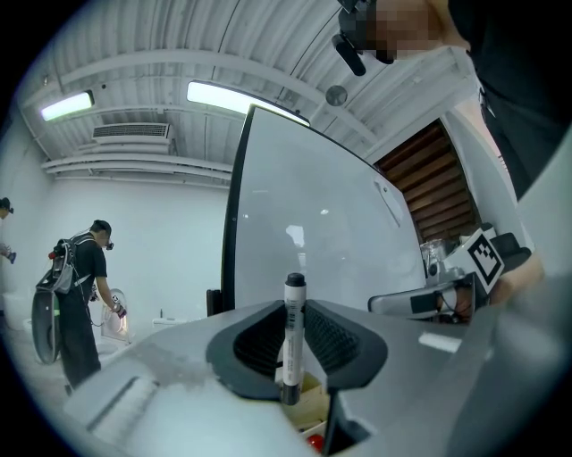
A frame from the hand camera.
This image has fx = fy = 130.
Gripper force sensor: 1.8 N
Q1. What is the distance between the camera and the spot at pixel x=342, y=284 in m? Roughly is fine. Digits only.
A1. 0.29

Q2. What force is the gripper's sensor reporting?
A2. 1.8 N

Q3. Is the spot at pixel x=409, y=268 less than 0.24 metres out from the lens?
A3. no

Q4. How far is the white marker near x=294, y=344 from where the picture was taken in m? Roughly is fine. Digits only.
A4. 0.09

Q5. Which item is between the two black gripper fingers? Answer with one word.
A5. Marker

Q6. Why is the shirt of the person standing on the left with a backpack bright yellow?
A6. That person's shirt is not yellow; it is black.

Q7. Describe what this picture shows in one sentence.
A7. A wide-angle view from a gripper shows its black fingers around a marker in a white room, with people wearing dark clothes and head-mounted gear nearby.

Q8. How much distance lies between the spot at pixel x=400, y=193 and the white marker near x=294, y=344, point to point in m? Roughly is fine. Digits only.
A8. 1.23

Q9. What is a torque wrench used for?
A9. It is used to tighten a bolt or nut to a specific torque.

